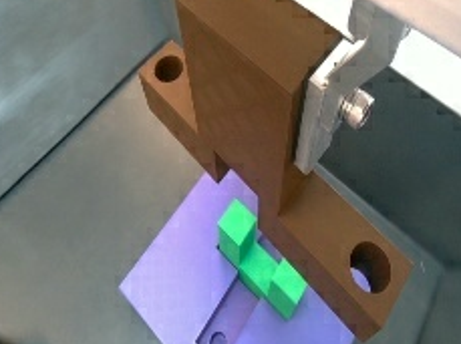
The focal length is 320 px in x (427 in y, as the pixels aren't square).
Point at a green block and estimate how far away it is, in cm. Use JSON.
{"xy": [286, 288], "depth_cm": 30.2}
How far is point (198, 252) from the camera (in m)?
0.373
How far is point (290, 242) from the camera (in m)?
0.167
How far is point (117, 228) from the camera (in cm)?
43.9
